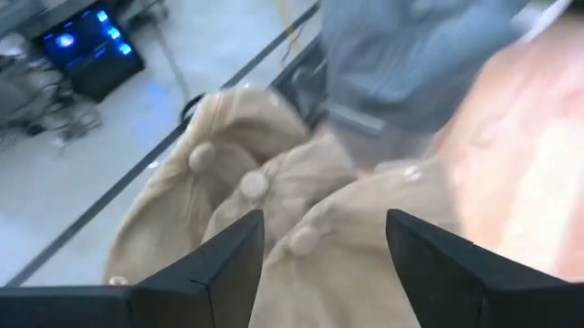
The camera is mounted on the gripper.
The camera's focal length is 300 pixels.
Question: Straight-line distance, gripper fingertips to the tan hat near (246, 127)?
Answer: Looks like 8.1 cm.

